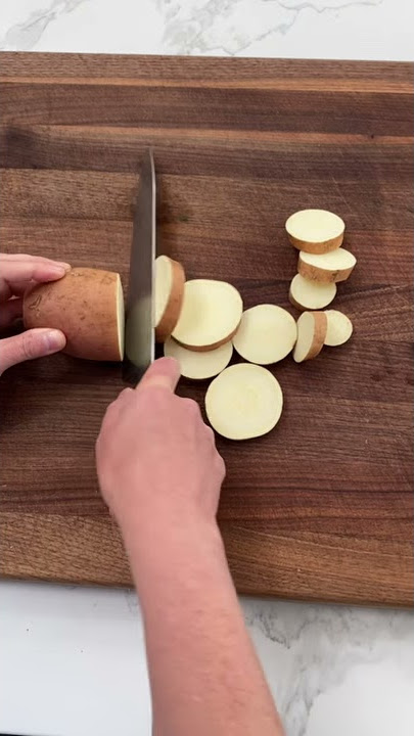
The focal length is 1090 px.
Input: What's the distance between the potato with brown skin at (81,312) and the chef's knife at (141,279), in millimetres?
Output: 64 mm
Input: If you stretched a string from the spot at (347,304) straight to the spot at (108,572), how long would it be, in millimetres?
Output: 299 mm
Input: What's the depth to the potato with brown skin at (81,312), in millimetres?
Output: 858 mm
Input: How far would I have to move to get from the spot at (280,517) to the spot at (4,414) in a straight line, in millimetres?
Output: 241 mm
Input: How far back from the lens is the chef's knife, in millimetres?
Output: 892 mm
Input: What distance separates the spot at (108,572) from the camera, in millimetres?
Output: 853 mm
Input: How far away from the viewer does the spot at (347,304) sit, in millimetres?
Output: 926 mm
Input: What is the depth value of the spot at (280,517), in millimetres?
Output: 862 mm
